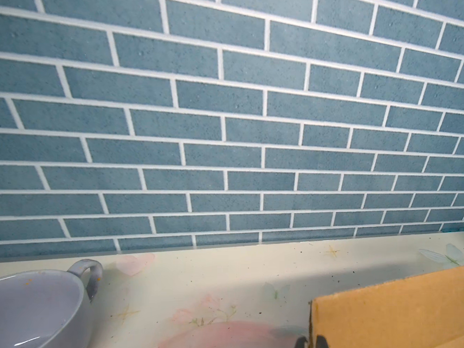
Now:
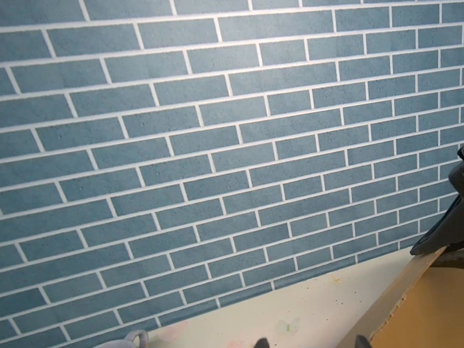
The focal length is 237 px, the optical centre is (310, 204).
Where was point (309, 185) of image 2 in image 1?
[334, 136]
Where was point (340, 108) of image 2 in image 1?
[401, 48]
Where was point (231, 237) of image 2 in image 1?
[225, 171]
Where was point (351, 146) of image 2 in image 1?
[396, 104]
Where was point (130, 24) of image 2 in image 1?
out of view
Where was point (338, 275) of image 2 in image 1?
[336, 246]
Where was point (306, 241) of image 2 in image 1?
[310, 200]
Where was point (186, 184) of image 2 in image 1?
[179, 83]
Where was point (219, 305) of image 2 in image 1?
[195, 244]
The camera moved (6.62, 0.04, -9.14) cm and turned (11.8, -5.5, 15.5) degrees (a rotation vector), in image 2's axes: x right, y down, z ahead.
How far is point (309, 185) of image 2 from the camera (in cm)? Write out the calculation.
Match in image 1: (334, 136)
Lens distortion: small
With the camera's turn undone = (334, 136) rotated by (-11.8, 5.5, -15.5) degrees = (344, 179)
Shift in x = 344 - 309 = 35 px
Pixels from centre = 344 - 310 = 34 px
Depth = (focal length × move right - pixels from centre × move ahead) / shift = (237 × 6.62 - 34 × (-9.14)) / 35 = (1568.94 - (-310.76)) / 35 = 1879.7 / 35 = 53.7 cm
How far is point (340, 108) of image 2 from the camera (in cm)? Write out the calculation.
Match in image 1: (401, 48)
Lens distortion: small, but non-square pixels can throw off triangulation
Depth ≈ 51.1 cm
